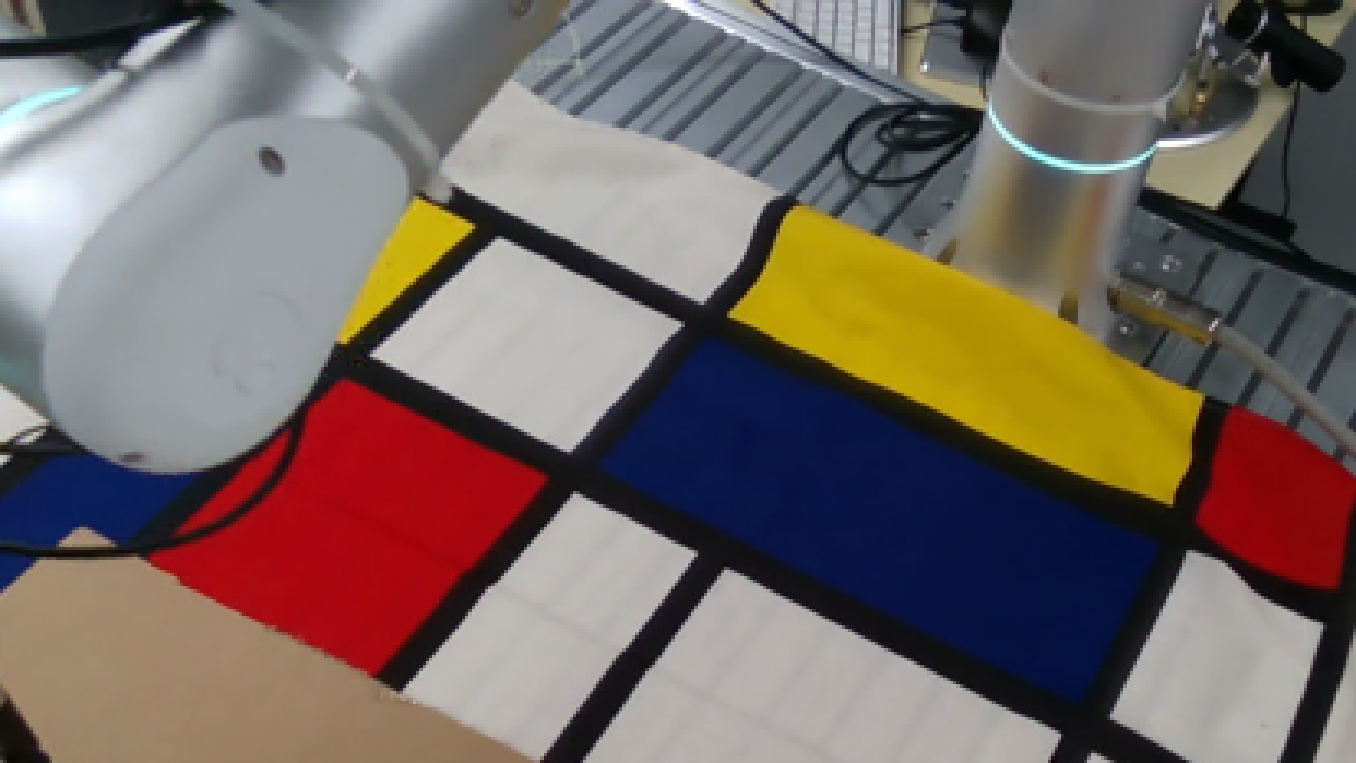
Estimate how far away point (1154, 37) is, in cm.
94.0
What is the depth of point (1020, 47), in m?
0.988
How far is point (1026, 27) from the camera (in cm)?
97.6
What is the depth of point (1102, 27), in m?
0.936
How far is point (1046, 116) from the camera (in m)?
0.997
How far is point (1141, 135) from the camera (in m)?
1.007
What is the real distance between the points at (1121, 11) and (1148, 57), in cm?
3.9
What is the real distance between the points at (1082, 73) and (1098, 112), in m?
0.031
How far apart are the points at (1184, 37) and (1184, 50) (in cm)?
1.3
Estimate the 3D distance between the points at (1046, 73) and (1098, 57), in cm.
3.9
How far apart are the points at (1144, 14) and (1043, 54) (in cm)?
7.3
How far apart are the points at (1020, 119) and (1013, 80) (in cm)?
2.6
